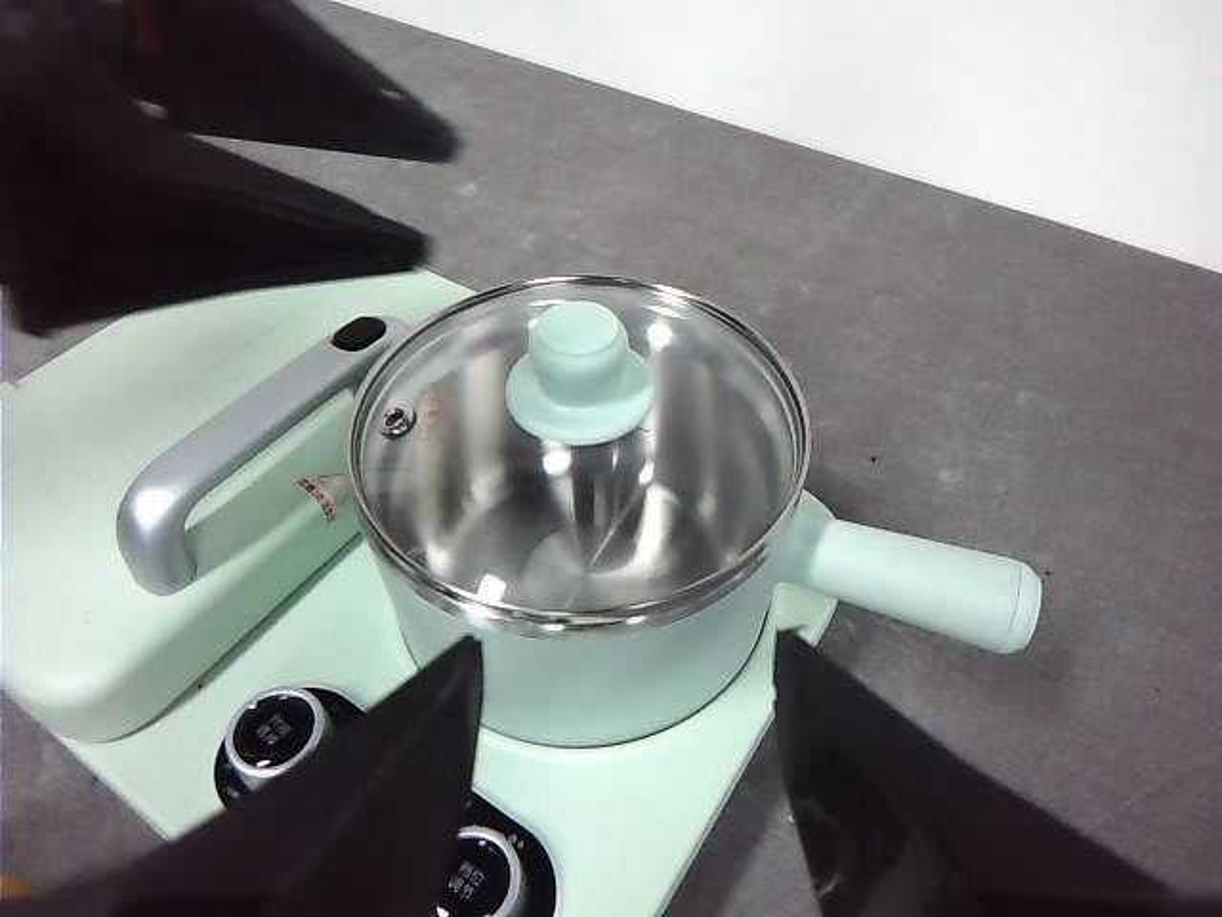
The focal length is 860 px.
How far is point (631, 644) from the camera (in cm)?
26.2
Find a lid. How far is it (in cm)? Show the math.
Pixel: (579, 447)
Endpoints: (353, 474), (805, 433)
Size in the image = √((805 − 353)² + (474 − 433)²) = 454 px
True size ≈ 15.4 cm
Depth = focal length × true size ÷ size in the image = 860 × 15.4 ÷ 454 = 29.2 cm
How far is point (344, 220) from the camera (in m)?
0.152
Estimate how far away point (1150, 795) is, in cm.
36.1
